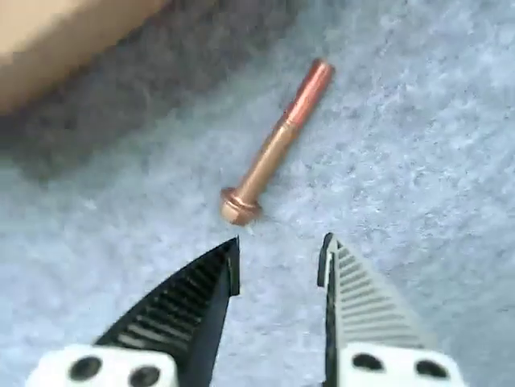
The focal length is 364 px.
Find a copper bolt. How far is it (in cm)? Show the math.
Pixel: (277, 145)
Opposite edges: (230, 222), (318, 59)
Apparent size = sqrt((318 - 230)^2 + (222 - 59)^2) = 185 px
Real size: about 7.0 cm
Depth = focal length * real size / apparent size = 364 * 7.0 / 185 = 13.8 cm
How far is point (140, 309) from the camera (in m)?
0.09
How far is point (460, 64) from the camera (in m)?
0.13
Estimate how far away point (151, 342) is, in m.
0.08
